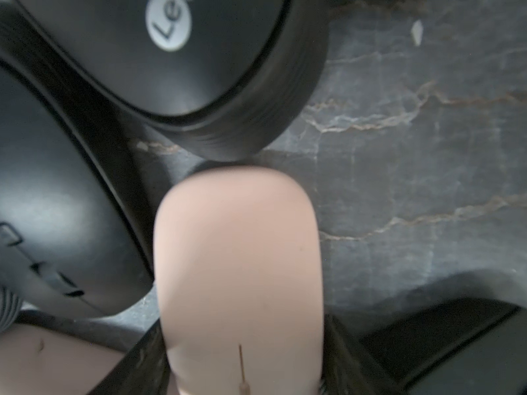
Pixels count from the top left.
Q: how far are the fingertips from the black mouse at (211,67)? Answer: Approximately 91 mm
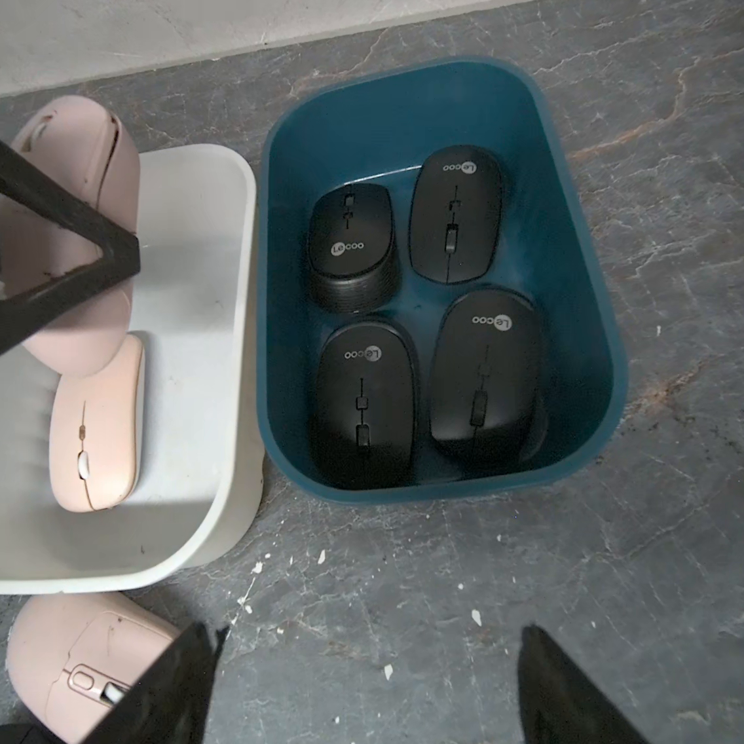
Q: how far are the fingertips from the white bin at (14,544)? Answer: Approximately 247 mm
